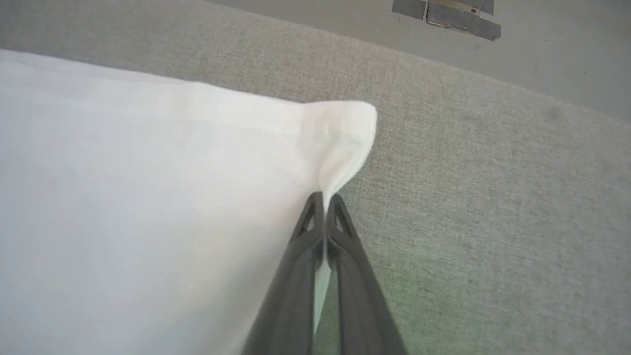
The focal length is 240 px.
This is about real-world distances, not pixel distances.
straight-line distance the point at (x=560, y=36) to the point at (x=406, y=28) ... 35.7 cm
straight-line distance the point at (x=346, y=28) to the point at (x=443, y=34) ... 20.7 cm
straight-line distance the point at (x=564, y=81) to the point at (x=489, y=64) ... 17.0 cm
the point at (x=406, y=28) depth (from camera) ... 50.6 cm
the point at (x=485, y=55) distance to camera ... 49.8 cm
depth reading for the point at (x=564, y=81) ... 49.2 cm
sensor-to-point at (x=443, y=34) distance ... 50.4 cm
